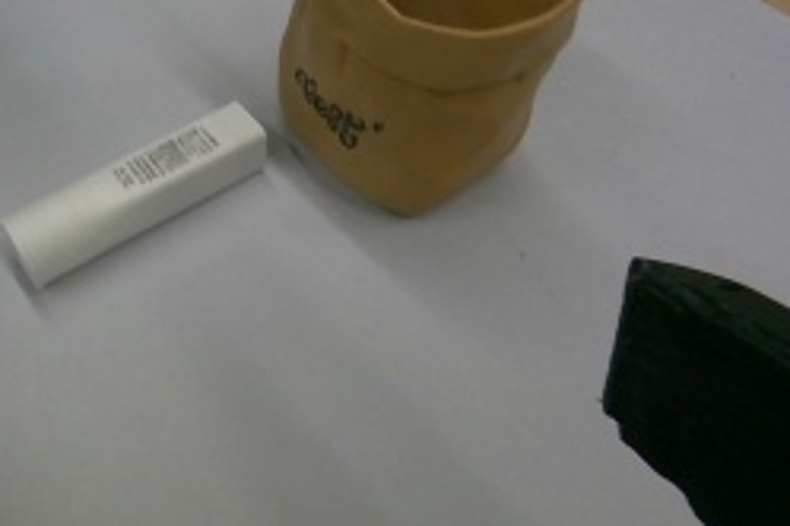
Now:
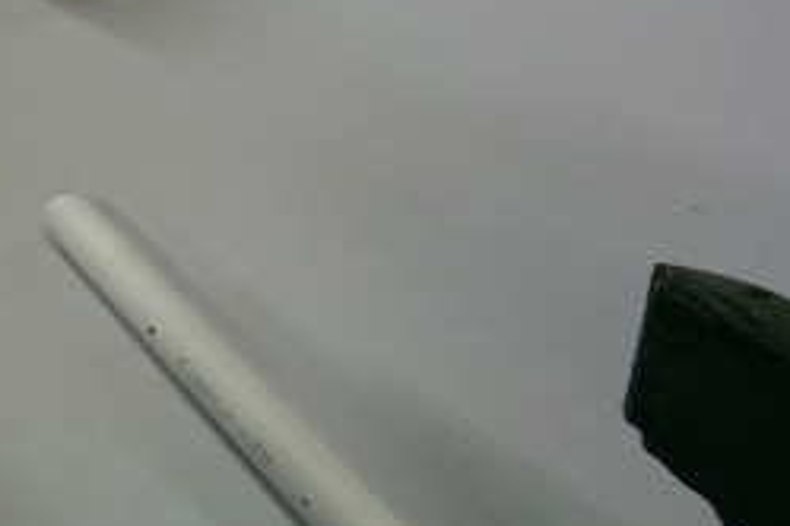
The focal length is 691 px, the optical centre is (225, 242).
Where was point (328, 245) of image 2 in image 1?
out of view
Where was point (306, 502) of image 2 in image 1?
out of view
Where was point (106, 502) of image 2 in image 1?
out of view
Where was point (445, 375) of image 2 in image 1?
out of view
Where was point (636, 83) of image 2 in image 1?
out of view
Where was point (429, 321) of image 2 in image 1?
out of view
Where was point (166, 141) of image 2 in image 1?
out of view
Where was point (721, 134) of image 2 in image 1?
out of view
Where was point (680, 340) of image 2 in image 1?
on the gripper
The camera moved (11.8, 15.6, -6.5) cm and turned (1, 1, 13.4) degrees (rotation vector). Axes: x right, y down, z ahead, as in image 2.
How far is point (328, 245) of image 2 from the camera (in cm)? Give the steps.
In image 1: out of view, so can't triangulate
Estimated depth ≈ 16.5 cm
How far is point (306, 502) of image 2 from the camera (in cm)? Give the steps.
In image 1: out of view, so can't triangulate
Estimated depth ≈ 12.6 cm
